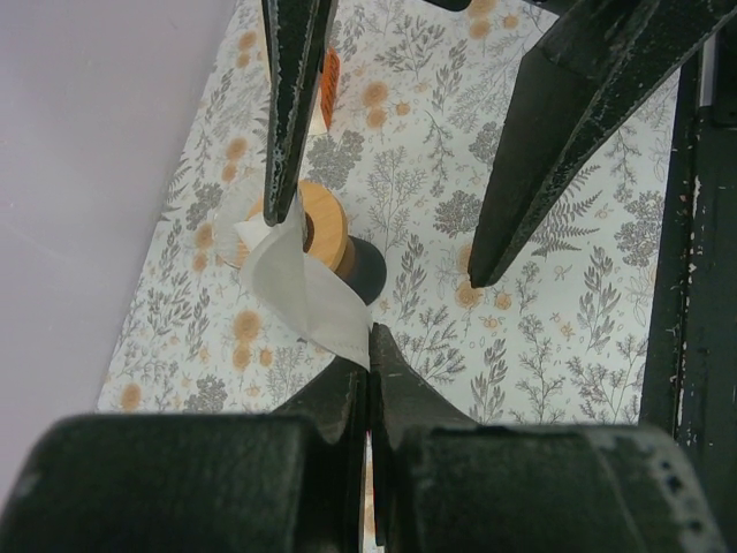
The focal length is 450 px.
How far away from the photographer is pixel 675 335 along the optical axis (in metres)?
0.415

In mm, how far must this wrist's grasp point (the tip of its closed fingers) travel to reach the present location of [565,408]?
355

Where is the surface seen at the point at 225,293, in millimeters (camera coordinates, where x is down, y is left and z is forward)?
(22, 213, 640)

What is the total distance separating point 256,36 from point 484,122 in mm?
460

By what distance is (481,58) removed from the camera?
0.577 metres

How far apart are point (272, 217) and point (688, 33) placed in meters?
0.095

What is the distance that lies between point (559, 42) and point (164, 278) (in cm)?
69.5

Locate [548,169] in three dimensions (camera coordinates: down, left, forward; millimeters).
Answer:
(-25, -40, 103)

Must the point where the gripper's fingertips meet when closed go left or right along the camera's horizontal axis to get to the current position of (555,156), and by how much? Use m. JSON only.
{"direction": "right", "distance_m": 0.043}

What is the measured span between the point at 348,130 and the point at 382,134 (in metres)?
0.056

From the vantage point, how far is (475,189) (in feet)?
1.746

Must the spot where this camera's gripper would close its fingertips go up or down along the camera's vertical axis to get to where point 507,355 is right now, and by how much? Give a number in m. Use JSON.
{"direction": "down", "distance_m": 0.061}

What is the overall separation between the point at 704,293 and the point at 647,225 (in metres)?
0.082

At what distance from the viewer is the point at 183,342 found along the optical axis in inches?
25.40

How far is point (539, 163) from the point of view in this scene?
0.105m

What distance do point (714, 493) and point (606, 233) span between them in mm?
246

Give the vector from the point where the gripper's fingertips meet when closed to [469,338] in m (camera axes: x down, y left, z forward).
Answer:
(0.045, -0.103, 0.338)

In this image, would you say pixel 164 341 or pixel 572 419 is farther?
pixel 164 341

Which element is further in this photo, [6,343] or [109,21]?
[109,21]

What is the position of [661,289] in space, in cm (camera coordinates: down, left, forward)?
(1.1, -27.5, 43.0)

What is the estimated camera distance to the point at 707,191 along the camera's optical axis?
433 mm

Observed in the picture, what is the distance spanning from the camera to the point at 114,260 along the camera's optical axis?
686mm

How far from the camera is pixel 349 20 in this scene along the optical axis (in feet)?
2.266

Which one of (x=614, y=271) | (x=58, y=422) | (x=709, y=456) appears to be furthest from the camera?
(x=58, y=422)

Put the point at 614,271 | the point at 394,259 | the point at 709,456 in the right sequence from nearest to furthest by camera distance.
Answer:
the point at 709,456, the point at 614,271, the point at 394,259

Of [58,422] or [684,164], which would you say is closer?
[684,164]

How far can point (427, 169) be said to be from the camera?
0.564m
